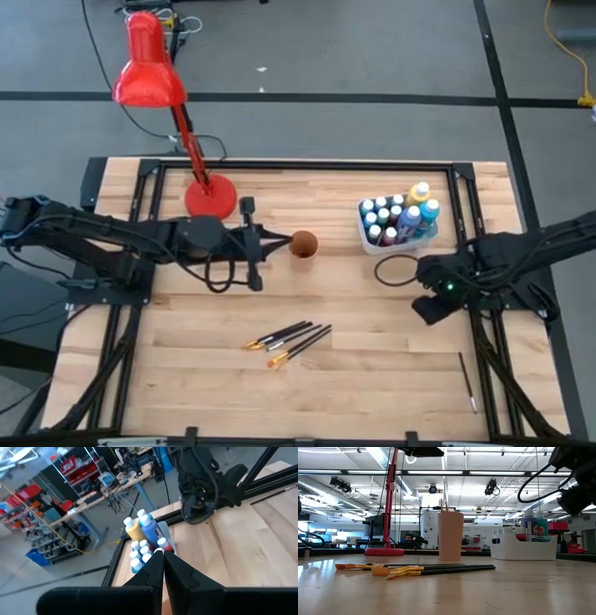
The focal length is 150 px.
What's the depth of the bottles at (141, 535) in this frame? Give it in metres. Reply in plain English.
The bottles at (141, 535) appears at a camera distance of 0.48 metres.
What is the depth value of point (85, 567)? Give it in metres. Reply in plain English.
Point (85, 567) lies at roughly 2.45 metres from the camera.
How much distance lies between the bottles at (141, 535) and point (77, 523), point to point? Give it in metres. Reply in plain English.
The actual distance between the bottles at (141, 535) and point (77, 523) is close to 3.23 metres.
